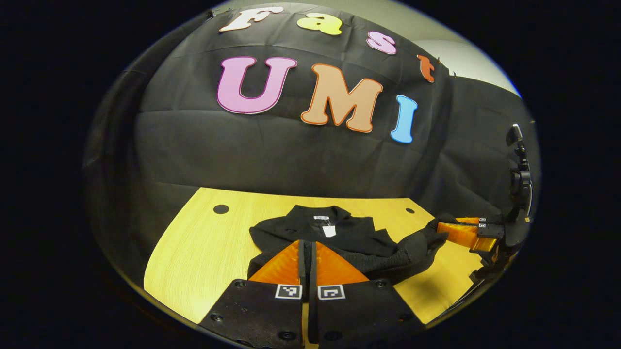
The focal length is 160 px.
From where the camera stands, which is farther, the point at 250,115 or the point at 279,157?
the point at 279,157

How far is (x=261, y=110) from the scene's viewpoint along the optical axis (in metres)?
0.498

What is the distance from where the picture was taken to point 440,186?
68.7cm

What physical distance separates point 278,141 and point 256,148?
90 mm

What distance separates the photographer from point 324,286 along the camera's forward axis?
0.062 m

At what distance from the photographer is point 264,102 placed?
0.489 meters

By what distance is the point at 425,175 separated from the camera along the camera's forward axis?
31.33 inches

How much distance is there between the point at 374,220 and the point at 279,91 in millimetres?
672

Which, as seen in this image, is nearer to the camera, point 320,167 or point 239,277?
point 239,277

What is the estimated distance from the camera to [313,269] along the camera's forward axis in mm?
87

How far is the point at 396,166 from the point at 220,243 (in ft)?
2.808

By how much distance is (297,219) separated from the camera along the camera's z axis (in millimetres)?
421

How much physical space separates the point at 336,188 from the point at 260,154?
383 millimetres

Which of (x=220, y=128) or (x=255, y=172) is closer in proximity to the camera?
(x=220, y=128)

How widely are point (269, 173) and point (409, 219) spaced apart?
0.676m

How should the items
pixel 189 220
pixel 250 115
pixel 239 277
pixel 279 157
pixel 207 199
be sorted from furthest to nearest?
pixel 279 157
pixel 250 115
pixel 207 199
pixel 189 220
pixel 239 277

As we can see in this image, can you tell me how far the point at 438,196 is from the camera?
27.13 inches

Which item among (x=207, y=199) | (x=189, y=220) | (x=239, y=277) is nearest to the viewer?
(x=239, y=277)

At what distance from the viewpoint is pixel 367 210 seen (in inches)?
24.62

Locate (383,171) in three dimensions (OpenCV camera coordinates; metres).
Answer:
(0.383, -0.025, 0.736)

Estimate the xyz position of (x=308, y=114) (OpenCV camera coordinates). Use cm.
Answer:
(-0.4, -26.5, 54.1)

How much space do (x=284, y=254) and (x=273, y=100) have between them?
560 millimetres

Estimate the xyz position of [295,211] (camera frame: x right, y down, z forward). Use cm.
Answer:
(-4.6, 12.4, 46.5)
